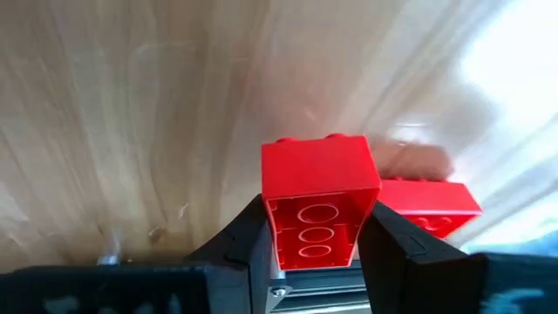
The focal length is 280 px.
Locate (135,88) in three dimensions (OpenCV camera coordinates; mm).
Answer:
(-47, -22, 89)

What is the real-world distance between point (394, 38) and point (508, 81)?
2.42 inches

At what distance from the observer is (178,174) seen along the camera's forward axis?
12.3cm

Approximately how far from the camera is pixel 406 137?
0.131 m

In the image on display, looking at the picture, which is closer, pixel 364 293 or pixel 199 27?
pixel 199 27

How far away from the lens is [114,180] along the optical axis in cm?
11.9

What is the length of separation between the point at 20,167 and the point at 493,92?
0.624 feet

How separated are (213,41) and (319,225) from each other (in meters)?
0.063

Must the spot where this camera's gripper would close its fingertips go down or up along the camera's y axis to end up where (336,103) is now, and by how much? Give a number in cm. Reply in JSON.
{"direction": "up", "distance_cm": 3.9}

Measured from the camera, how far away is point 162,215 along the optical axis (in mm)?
145

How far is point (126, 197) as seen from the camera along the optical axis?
0.129 meters

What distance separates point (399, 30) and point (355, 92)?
0.082 feet

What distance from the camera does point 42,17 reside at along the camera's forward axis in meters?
0.070

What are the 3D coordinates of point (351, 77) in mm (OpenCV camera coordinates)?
(24, -29, 100)

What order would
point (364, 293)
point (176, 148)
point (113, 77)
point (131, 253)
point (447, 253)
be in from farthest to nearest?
1. point (364, 293)
2. point (131, 253)
3. point (176, 148)
4. point (113, 77)
5. point (447, 253)

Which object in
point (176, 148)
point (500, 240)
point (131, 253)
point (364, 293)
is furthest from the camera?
point (500, 240)

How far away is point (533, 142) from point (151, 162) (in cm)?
19.4

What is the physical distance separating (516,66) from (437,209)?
0.071 meters

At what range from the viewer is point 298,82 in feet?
0.320

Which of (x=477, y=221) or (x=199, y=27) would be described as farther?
(x=477, y=221)

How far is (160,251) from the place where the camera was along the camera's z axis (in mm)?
176

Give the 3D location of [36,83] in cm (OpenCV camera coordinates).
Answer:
(-7.3, -2.2, 8.2)

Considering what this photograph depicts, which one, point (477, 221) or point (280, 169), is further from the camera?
point (477, 221)

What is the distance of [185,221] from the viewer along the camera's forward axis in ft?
0.504

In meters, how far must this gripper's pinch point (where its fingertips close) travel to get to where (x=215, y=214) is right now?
0.066

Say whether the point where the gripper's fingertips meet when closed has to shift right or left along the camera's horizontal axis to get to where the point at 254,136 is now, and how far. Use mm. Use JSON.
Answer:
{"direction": "left", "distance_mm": 23}

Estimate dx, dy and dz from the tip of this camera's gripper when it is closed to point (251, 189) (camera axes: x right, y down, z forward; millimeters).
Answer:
(-27, -3, 32)
